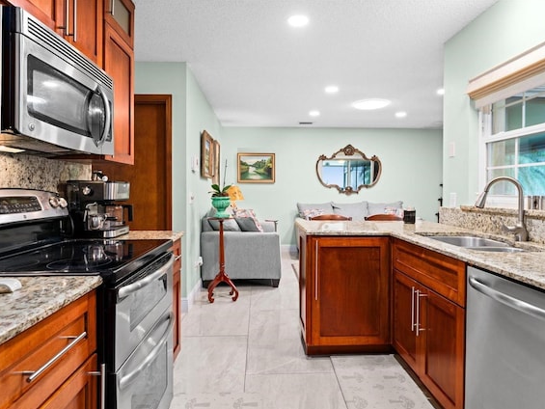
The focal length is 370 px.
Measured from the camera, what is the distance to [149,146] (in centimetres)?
383

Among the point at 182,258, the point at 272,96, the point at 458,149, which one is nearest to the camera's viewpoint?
the point at 458,149

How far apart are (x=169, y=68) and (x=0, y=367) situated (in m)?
3.52

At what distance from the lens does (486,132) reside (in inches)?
112

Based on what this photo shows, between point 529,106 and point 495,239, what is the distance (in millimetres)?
947

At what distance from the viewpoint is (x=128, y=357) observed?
133 centimetres

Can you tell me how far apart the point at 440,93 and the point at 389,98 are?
0.66m

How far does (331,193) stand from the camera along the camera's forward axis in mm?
7646

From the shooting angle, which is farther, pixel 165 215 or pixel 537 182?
pixel 165 215

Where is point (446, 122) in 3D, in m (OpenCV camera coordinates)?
(1.52, -0.71, 3.26)

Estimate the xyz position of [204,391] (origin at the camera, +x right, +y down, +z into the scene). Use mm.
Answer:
(-391, 1083, 2177)

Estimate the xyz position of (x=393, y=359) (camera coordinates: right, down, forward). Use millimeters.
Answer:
(817, 1049, 2532)

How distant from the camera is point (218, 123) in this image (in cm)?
686

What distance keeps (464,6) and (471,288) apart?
2110 millimetres

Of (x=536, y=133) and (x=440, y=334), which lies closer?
(x=440, y=334)

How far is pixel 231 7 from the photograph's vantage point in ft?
8.81

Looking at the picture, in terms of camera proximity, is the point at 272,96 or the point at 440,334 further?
the point at 272,96

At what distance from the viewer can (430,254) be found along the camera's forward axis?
193 cm

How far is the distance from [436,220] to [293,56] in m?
5.60

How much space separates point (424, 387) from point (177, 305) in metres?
1.59

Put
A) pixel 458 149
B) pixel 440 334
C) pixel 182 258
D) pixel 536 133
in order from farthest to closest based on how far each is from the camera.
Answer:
pixel 182 258 > pixel 458 149 > pixel 536 133 > pixel 440 334

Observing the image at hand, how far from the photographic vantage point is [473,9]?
2.66 m

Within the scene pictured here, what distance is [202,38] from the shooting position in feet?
10.6
